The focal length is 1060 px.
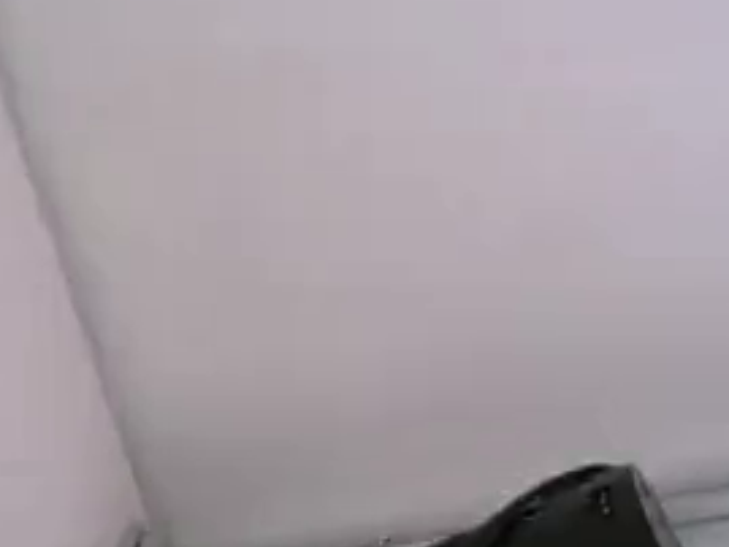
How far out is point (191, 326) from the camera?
0.988 meters

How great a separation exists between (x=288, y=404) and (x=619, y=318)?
315 millimetres

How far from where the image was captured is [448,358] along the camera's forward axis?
0.993 metres

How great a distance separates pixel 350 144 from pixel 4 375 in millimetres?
355

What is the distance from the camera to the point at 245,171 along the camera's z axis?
0.948m

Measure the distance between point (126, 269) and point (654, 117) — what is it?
48.1 cm

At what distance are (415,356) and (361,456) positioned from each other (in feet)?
0.381

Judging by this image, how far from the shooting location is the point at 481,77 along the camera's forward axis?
92.2 centimetres

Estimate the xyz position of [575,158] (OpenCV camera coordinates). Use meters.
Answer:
(0.179, -0.096, 0.938)

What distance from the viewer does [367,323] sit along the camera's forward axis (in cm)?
98.5

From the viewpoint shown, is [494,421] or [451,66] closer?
[451,66]

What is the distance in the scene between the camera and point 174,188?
0.953 m

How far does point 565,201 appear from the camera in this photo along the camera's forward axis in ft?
3.111

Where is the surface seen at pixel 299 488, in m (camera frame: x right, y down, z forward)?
(-0.065, 0.214, 1.033)

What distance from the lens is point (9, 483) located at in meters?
0.756

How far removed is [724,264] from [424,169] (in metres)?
0.278

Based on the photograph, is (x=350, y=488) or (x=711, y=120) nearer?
(x=711, y=120)

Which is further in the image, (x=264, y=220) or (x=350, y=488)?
(x=350, y=488)

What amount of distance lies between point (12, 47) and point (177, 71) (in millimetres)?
146

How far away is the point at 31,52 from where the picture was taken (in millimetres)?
925

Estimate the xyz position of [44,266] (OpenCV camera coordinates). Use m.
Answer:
(-0.284, -0.006, 0.928)
